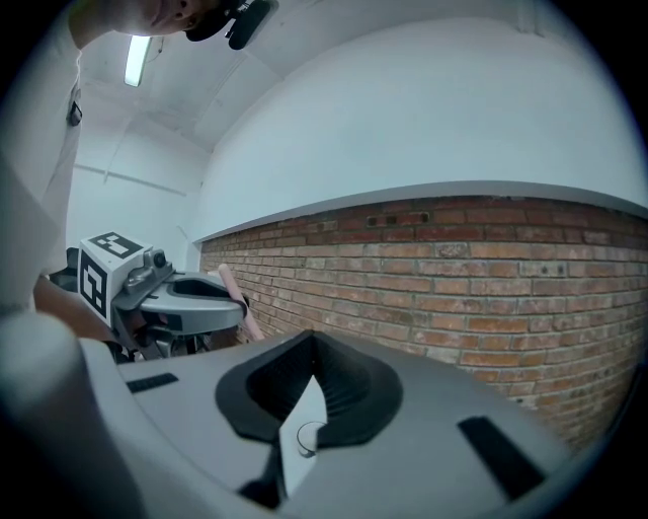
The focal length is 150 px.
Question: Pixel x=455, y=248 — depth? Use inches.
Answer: 15.6 inches

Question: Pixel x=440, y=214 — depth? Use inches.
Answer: 16.8 inches

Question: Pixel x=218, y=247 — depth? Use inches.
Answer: 55.0 inches

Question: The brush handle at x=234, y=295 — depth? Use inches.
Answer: 5.9 inches

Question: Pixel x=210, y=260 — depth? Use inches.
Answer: 60.0 inches

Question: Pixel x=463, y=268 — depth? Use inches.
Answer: 14.8 inches

